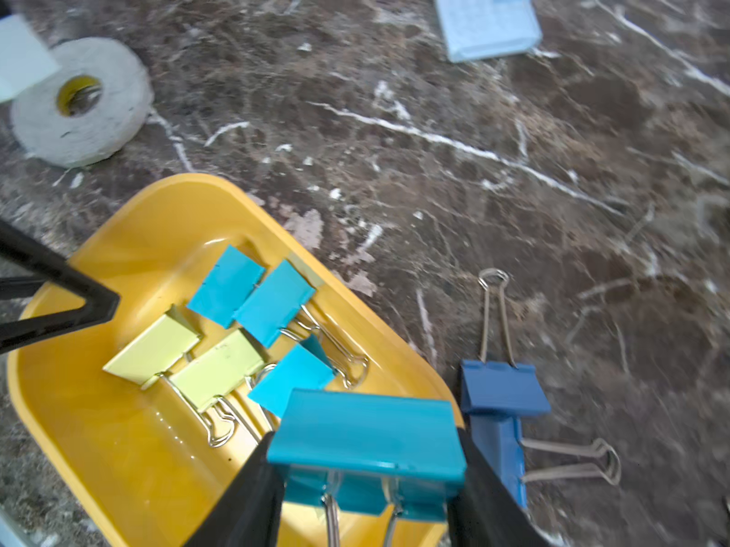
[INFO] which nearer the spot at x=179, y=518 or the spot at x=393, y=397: the spot at x=393, y=397
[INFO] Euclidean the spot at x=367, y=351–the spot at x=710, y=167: 31 cm
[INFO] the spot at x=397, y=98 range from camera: 28 cm
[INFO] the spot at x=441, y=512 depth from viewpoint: 9 cm
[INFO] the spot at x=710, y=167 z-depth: 26 cm
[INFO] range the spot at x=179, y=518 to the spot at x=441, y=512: 17 cm
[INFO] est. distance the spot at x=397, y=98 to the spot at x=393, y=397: 26 cm
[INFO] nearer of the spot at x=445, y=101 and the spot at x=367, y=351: the spot at x=367, y=351
